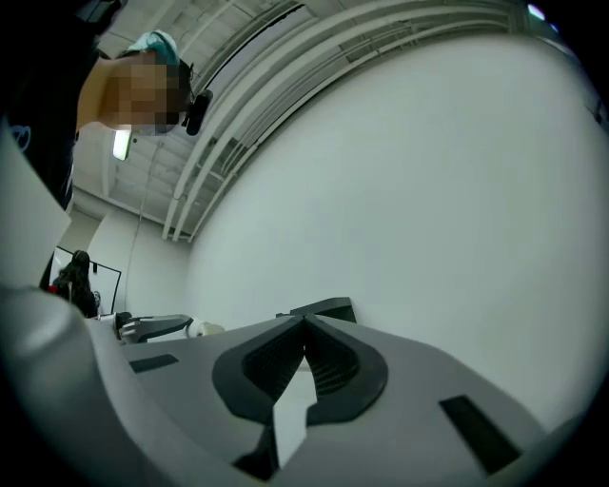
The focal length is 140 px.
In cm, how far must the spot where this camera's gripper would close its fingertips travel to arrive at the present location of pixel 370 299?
27.3

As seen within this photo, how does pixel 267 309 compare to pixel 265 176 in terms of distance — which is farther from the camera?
pixel 265 176

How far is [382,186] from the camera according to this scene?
0.38 m

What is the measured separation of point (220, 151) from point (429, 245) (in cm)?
178.6

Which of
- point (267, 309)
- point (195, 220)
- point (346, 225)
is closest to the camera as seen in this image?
point (346, 225)

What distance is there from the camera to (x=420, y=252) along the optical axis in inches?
10.69

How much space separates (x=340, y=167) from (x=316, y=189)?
0.13 meters

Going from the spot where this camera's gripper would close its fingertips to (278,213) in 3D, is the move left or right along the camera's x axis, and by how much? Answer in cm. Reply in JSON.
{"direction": "left", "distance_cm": 12.3}

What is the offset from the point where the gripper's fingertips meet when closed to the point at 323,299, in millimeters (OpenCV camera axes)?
(58, 105, 286)

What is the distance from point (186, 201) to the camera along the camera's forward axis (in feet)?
5.33

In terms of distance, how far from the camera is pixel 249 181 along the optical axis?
1.17m

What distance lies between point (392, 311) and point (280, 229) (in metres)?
0.51

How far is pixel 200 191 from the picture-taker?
77.36 inches

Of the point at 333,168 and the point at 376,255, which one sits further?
the point at 333,168

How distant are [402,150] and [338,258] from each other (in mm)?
400

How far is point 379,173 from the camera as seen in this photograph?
39.2 cm

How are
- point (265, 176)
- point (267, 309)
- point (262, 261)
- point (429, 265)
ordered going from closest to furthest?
point (429, 265), point (267, 309), point (262, 261), point (265, 176)

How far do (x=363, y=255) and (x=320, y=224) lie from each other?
192mm

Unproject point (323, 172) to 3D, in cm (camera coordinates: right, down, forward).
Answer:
(7.4, -29.7, 56.2)

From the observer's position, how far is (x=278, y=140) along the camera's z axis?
1081 mm

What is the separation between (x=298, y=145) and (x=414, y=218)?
0.82 meters

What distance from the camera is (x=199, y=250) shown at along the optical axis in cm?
180.2

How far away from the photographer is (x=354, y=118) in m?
0.55

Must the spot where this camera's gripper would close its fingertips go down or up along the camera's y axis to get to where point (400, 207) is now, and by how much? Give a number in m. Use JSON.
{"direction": "up", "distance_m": 0.146}

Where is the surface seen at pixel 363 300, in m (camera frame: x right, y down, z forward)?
(0.140, 0.137, 0.322)

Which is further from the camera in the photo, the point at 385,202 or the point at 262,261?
the point at 262,261

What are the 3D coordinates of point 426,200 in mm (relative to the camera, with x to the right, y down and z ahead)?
(300, -108, 286)
